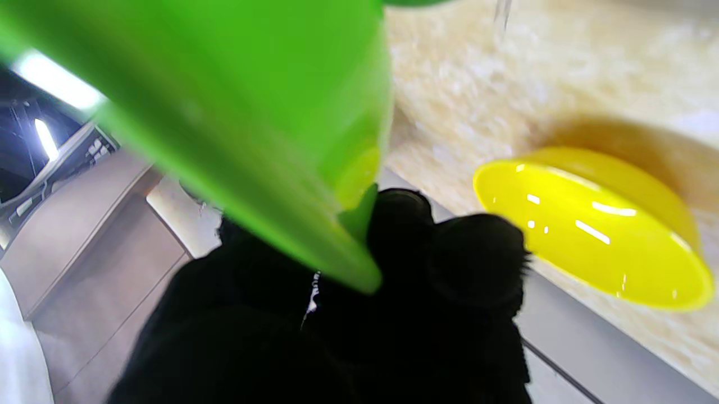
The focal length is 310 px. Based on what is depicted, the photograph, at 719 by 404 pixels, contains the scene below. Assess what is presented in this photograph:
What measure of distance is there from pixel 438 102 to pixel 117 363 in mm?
833

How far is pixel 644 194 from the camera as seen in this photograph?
0.16 meters

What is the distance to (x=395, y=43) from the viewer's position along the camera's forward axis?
269 millimetres

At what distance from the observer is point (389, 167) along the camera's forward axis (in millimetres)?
599

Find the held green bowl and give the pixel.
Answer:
(237, 113)

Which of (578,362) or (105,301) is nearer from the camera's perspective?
(578,362)

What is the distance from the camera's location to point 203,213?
27.81 inches

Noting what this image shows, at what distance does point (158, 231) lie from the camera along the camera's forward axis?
0.73 meters

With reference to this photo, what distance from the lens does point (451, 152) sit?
0.35 meters

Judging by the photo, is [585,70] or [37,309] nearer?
[585,70]

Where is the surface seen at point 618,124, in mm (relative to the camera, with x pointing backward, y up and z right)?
(-173, 49, 158)

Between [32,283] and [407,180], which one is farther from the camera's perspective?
[32,283]

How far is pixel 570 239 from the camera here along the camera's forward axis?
247mm

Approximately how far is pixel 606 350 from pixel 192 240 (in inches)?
30.41

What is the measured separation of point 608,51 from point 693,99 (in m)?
0.04

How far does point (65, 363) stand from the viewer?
2.357 feet

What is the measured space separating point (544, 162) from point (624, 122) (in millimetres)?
45

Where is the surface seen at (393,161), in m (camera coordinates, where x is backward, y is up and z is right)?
(-0.554, 0.087, 0.093)
